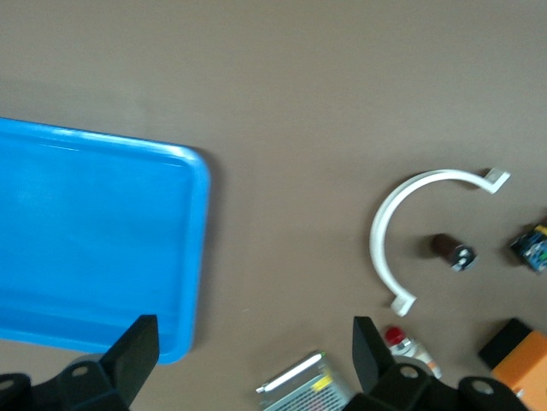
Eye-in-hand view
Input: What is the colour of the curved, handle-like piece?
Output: The curved piece is white.
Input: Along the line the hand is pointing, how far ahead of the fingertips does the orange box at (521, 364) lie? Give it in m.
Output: 0.20 m
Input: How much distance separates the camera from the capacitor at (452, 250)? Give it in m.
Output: 0.35 m
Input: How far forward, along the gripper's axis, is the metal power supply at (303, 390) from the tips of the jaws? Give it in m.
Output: 0.22 m
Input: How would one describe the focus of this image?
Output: The image is slightly soft, although the main objects remain discernible.
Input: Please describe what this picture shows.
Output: The picture shows a plain greyish-brown surface holding a blue tray, a curved white handle-like piece, a small dark cylinder, an orange and black block, a bottle with a red cap and a perforated metal unit, with black gripper fingers at the bottom edge.
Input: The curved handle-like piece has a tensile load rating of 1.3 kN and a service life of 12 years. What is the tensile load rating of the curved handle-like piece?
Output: Its tensile load rating is 1.3 kN.
